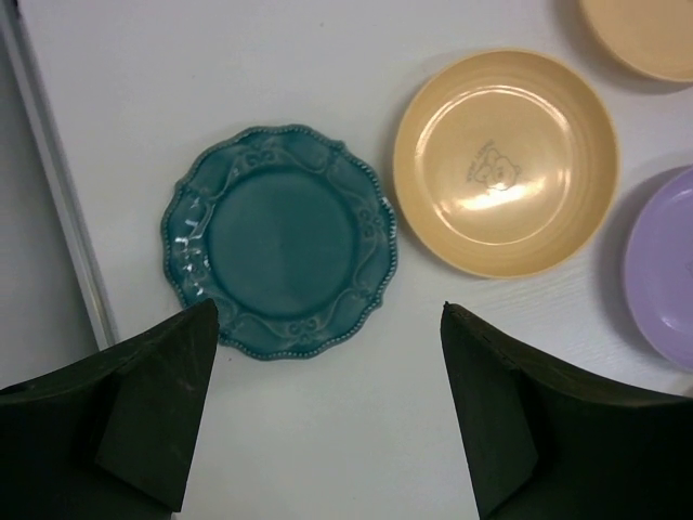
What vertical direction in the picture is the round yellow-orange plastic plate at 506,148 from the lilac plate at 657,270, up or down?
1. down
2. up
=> 2
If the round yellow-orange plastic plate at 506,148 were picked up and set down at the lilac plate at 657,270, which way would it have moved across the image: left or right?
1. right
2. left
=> 1
